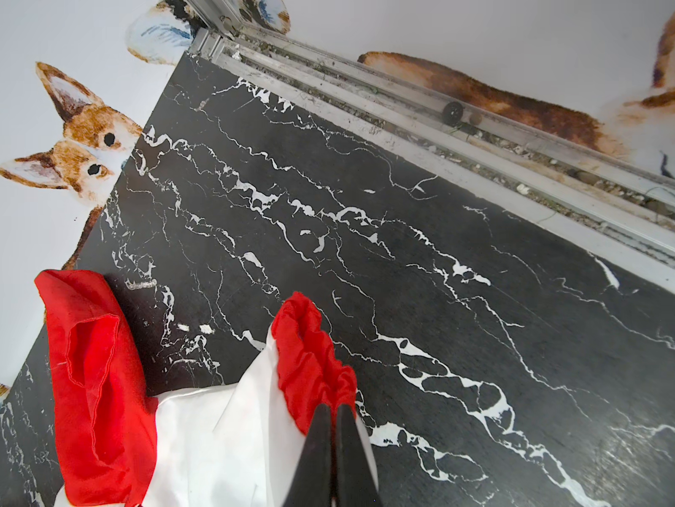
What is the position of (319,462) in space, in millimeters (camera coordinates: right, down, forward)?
(-4, 47, 68)

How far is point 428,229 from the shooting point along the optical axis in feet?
0.72

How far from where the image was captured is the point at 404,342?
0.21 metres

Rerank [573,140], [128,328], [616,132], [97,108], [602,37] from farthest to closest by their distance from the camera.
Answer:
[97,108] > [128,328] > [573,140] > [616,132] > [602,37]

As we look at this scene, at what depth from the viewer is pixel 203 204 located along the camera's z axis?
331 mm

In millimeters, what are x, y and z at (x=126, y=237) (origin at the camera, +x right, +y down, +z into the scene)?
(-287, -20, 383)

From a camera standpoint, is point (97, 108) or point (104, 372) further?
point (97, 108)

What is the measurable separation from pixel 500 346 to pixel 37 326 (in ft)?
2.19

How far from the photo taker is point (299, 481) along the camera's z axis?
6.3 centimetres

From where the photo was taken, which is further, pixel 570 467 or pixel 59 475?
pixel 59 475

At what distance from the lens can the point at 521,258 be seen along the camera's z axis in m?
0.19

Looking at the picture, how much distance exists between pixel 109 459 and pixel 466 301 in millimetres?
363

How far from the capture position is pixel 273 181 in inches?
11.55

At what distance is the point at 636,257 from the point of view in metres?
0.18

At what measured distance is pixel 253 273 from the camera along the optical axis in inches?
11.21

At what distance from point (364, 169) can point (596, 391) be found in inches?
8.39

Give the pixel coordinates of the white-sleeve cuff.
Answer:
[311, 359]

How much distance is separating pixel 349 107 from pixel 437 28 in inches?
3.90
